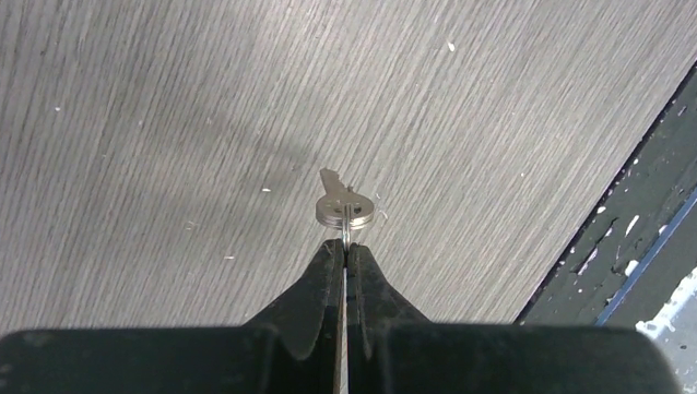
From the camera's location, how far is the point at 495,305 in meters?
0.268

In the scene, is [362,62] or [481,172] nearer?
[362,62]

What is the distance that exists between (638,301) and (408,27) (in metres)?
0.245

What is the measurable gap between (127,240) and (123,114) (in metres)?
0.052

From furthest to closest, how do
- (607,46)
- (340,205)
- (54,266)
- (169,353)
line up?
(607,46)
(54,266)
(340,205)
(169,353)

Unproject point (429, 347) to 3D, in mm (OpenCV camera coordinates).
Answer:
(6, 11, 34)

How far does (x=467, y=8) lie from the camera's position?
0.608ft

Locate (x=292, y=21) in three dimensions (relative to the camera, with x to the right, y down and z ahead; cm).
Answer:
(-2.0, -6.3, 16.8)

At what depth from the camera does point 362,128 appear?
195mm

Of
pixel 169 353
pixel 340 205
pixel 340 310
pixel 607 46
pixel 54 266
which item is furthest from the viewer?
pixel 607 46

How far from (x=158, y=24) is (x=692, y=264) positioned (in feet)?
1.107

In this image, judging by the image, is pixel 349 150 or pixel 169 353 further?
pixel 349 150

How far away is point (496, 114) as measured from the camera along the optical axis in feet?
0.693

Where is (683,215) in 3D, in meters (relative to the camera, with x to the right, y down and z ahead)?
(0.201, 0.011, 0.280)

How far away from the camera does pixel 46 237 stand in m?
0.177

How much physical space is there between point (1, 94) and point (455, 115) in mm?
168

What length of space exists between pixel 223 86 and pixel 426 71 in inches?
3.19

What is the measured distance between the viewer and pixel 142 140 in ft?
0.562

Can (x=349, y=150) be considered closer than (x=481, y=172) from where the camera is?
Yes

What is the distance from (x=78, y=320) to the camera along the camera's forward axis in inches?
7.71

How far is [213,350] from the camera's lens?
3.3 centimetres

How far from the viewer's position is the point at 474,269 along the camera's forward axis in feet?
0.823

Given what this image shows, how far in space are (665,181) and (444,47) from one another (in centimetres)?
16.8
